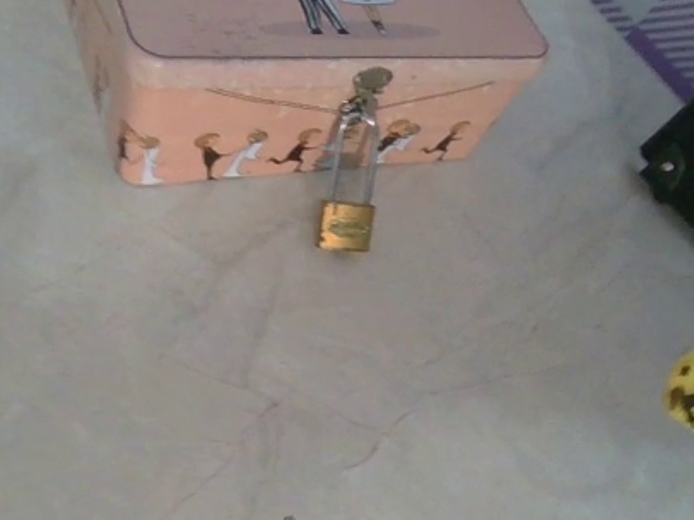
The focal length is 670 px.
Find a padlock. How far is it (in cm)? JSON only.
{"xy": [346, 224], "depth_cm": 36.6}
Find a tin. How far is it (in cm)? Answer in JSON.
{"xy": [247, 108], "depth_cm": 33.0}
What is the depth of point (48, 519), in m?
0.274
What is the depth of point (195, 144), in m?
0.342
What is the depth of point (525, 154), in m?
0.470
